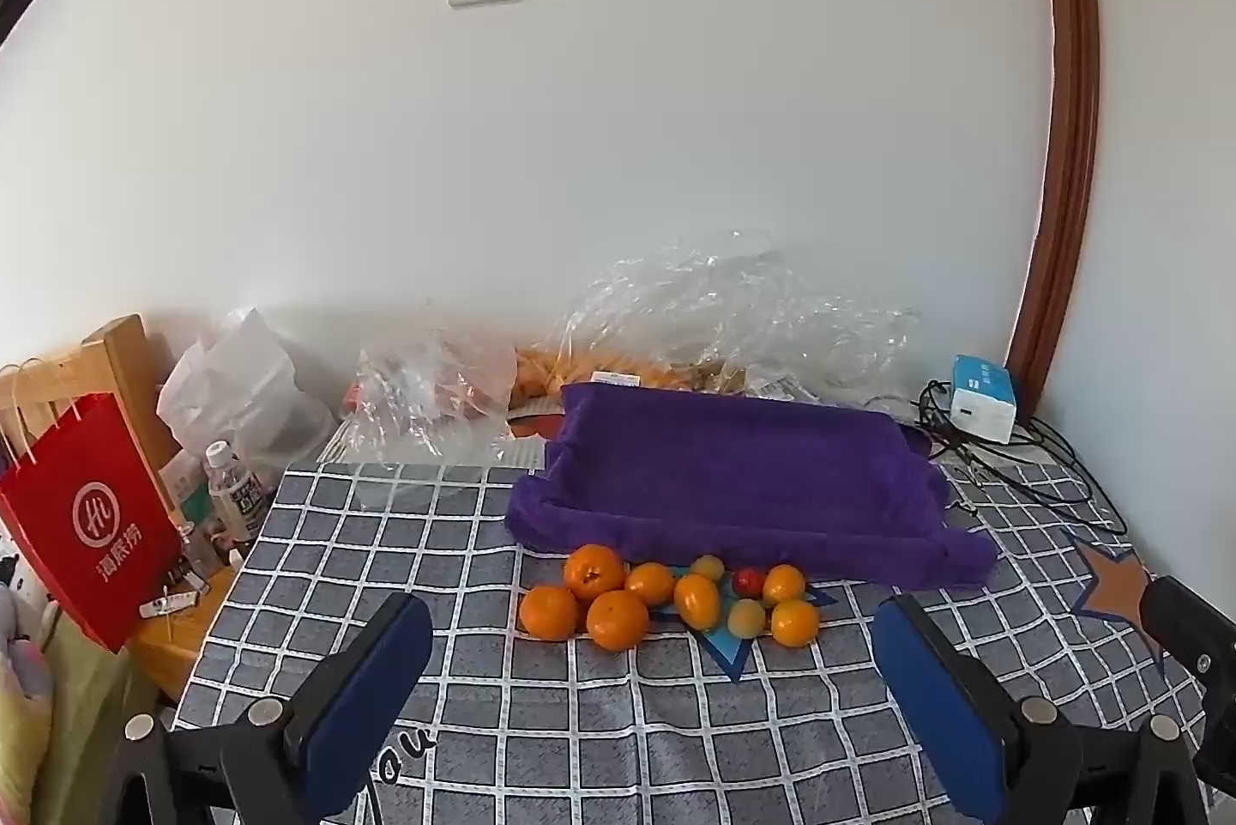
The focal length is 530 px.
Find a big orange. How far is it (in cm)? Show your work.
Pixel: (617, 620)
Endpoints: (586, 621), (648, 621)
Size in the image = 648 - 586 = 62 px
Physical size ≈ 4.0 cm
Depth = focal length × physical size / size in the image = 530 × 4.0 / 62 = 34.2 cm
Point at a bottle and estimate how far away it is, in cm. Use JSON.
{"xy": [240, 500], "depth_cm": 44.6}
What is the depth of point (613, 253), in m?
0.610
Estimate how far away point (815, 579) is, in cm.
39.1
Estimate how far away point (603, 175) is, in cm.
56.0
